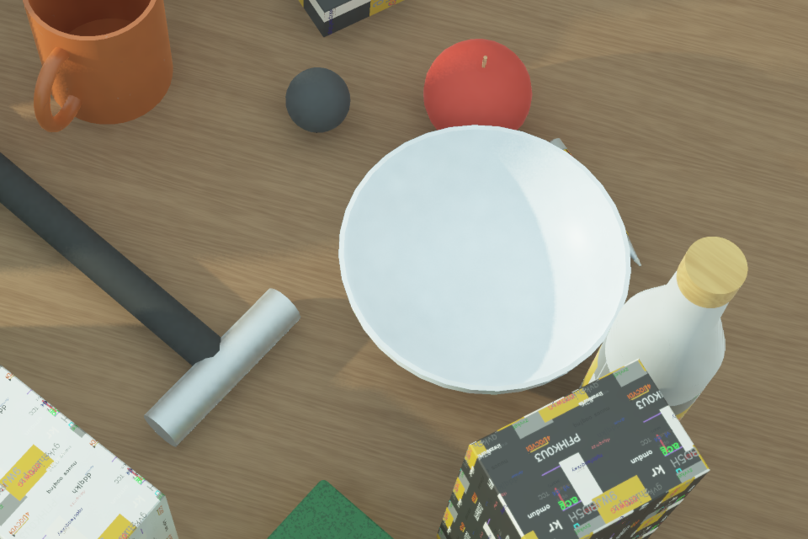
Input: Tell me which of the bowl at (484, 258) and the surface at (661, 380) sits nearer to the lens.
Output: The surface at (661, 380)
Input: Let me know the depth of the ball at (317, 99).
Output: 91.6 centimeters
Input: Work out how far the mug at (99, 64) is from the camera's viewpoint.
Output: 87.8 centimeters
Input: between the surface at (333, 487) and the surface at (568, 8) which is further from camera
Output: The surface at (568, 8)
